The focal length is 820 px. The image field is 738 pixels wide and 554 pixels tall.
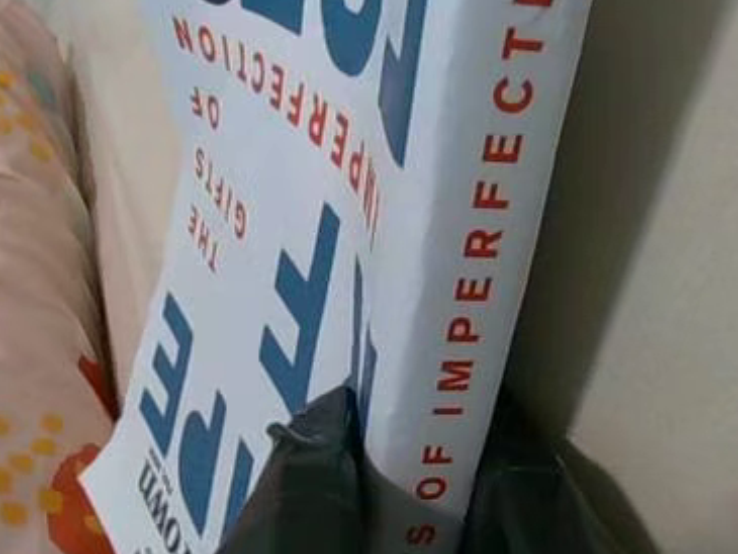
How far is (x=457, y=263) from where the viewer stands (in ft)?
0.23

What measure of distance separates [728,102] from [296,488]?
0.173 ft

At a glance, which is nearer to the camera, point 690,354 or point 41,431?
point 690,354

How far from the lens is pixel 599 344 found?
0.09 metres

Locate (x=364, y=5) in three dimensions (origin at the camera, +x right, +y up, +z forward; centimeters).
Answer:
(-0.1, 3.4, 10.5)

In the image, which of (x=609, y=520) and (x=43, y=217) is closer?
(x=609, y=520)

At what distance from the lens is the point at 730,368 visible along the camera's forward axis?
77mm

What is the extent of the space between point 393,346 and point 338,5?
56 mm

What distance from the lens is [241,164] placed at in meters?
0.15

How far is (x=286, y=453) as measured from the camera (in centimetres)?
7.9

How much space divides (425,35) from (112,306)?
0.38 metres

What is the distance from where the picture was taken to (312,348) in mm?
125

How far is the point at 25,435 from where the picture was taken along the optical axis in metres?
0.28

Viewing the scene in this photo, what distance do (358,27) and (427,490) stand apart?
0.06 metres

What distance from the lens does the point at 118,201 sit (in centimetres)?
43.5

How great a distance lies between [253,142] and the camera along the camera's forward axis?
147 mm

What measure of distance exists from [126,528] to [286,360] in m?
0.13

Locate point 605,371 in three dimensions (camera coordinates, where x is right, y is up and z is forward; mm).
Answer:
(25, -10, 89)

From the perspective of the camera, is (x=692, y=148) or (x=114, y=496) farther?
(x=114, y=496)

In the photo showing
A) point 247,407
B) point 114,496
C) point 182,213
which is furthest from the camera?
point 114,496

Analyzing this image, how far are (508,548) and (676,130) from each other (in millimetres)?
43

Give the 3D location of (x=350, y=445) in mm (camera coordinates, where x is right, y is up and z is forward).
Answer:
(-2, -17, 81)

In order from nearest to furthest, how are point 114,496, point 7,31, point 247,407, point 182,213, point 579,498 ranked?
point 579,498 < point 247,407 < point 182,213 < point 114,496 < point 7,31
